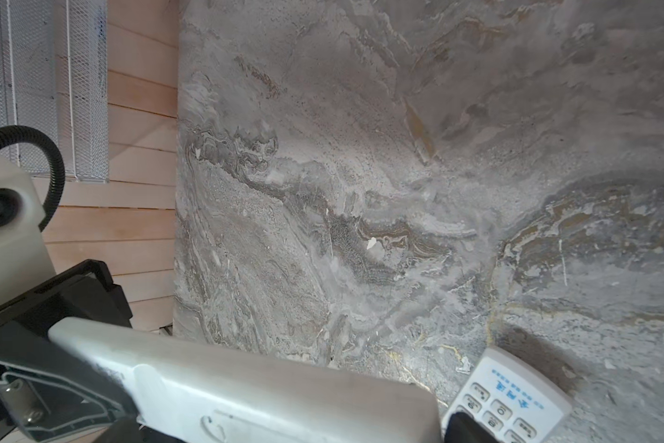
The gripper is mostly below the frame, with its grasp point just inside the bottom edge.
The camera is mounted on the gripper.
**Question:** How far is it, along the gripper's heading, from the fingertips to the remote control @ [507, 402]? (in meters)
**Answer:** 0.07

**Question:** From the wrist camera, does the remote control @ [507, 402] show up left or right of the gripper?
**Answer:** right

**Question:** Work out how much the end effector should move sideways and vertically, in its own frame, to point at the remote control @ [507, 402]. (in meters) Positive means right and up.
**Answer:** [0.14, -0.08]

